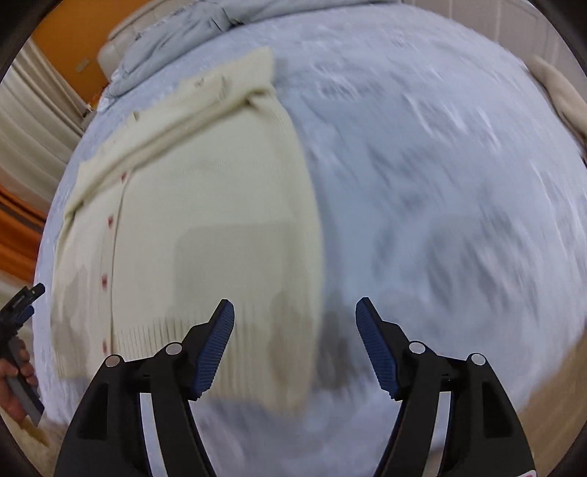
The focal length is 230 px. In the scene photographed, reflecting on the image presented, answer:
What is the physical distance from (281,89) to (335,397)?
32.4 centimetres

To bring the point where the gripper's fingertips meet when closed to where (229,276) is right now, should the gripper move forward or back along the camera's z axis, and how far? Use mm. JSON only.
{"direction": "forward", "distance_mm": 23}

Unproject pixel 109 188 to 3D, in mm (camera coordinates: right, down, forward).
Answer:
(-286, -91, 257)

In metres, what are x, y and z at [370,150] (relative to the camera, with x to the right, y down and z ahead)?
(0.065, -0.082, 0.174)

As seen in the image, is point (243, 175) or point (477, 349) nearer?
point (477, 349)

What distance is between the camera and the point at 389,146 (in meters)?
0.171

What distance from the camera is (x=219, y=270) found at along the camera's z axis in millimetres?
156

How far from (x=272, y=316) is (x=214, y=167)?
0.148m

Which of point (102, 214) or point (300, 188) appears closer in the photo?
point (300, 188)

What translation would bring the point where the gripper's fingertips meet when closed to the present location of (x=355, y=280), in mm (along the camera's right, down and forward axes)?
(37, -16, 10)

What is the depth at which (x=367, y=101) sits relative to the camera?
0.656 ft

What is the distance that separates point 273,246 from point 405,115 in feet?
0.612

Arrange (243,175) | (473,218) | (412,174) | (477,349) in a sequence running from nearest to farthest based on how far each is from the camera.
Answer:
(477,349), (473,218), (412,174), (243,175)

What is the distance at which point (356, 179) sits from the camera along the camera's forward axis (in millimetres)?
166

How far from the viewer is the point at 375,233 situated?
14.7 cm

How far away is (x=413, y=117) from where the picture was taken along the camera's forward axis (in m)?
0.179

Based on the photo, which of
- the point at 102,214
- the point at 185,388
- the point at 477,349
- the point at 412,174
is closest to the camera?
the point at 185,388

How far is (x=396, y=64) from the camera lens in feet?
0.746

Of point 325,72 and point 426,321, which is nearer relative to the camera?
point 426,321

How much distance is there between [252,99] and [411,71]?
22.4cm

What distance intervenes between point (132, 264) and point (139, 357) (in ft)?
0.288

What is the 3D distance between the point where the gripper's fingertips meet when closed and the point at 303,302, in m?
0.006

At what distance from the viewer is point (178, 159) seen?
8.74 inches

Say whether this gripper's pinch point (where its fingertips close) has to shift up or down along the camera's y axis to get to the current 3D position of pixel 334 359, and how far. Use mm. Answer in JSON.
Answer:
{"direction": "down", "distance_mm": 31}

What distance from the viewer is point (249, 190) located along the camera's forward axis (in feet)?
0.577

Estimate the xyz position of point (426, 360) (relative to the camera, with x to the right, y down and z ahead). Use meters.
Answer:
(0.046, 0.040, 0.063)

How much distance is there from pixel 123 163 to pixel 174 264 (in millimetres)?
255
